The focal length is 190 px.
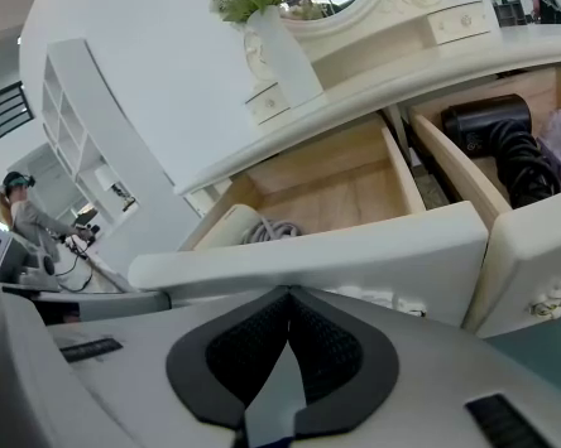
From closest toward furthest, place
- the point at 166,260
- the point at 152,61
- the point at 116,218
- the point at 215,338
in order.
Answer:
1. the point at 215,338
2. the point at 166,260
3. the point at 152,61
4. the point at 116,218

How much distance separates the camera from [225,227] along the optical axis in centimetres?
26.6

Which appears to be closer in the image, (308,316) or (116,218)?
(308,316)

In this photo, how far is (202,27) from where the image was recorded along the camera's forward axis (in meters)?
0.43

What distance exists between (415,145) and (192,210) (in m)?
1.24

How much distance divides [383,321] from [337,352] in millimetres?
24

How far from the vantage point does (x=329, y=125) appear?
0.22 m

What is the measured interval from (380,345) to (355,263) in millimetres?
46

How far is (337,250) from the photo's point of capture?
104 mm

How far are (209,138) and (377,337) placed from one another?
90.7 centimetres

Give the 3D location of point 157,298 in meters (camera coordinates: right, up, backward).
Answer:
(-0.111, -0.070, -0.157)

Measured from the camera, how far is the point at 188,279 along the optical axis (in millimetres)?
146

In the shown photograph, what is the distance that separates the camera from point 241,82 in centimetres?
55.2

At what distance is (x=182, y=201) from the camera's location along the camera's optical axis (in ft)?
3.74

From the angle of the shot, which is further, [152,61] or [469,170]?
[152,61]

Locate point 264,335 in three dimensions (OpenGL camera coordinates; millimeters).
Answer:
(-8, -57, -93)

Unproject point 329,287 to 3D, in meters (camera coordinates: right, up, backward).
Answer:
(0.028, -0.038, -0.110)

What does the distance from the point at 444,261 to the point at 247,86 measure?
721 mm

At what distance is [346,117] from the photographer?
0.21 meters

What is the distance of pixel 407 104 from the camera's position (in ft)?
0.65

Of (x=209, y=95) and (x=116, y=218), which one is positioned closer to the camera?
(x=209, y=95)

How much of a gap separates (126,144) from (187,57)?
2.128 ft

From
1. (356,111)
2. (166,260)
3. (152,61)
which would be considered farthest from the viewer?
(152,61)
